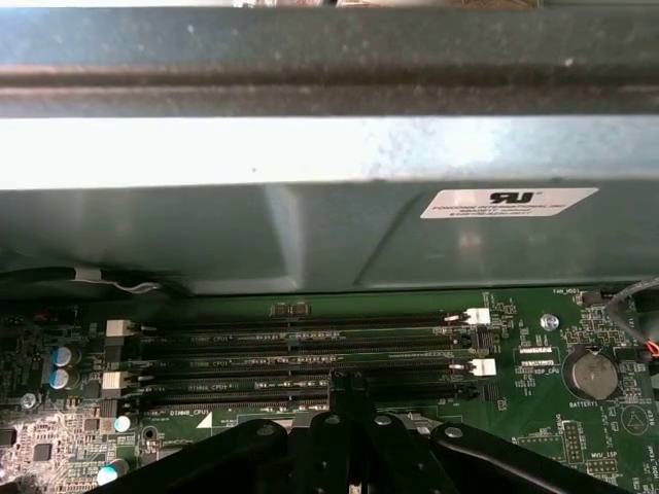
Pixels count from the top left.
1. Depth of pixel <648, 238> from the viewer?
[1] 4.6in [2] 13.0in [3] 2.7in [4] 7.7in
1
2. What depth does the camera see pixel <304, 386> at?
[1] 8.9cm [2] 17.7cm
2
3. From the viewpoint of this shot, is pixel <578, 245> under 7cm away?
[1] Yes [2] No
2
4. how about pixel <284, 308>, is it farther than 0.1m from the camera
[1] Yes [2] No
1
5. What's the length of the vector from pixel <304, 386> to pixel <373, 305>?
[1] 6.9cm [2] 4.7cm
2
